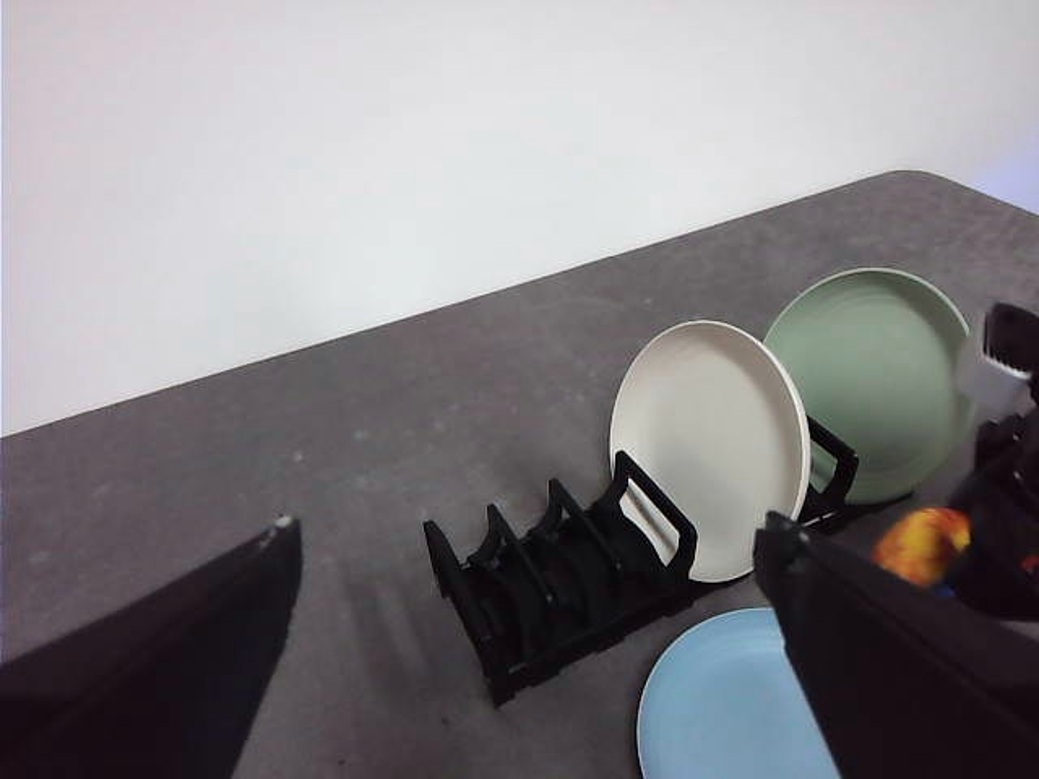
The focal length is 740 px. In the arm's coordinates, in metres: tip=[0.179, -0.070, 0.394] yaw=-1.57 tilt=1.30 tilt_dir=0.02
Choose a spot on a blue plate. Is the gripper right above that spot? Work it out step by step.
Blue plate: pixel (723, 710)
Going straight down, the gripper lands: below the picture
Offset right in the picture ≈ 0.101 m
Offset up in the picture ≈ 0.190 m
Picture right, in the arm's axes = (cos(yaw), sin(yaw)) = (cos(-1.57), sin(-1.57)) = (0.001, -1.000)
Picture up, in the arm's axes = (-sin(yaw), cos(yaw)) = (1.000, 0.001)
Move = offset right × picture right + offset up × picture up = 0.101 × (0.001, -1.000) + 0.190 × (1.000, 0.001) = (0.190, -0.101) m
Target = tip + move = (0.179, -0.070) + (0.190, -0.101) = (0.369, -0.171) m
Length of the move = √(0.190² + (-0.101)²) = 0.215 m
Lined up (within 0.02 m)? 0.215 ≥ 0.02, so no
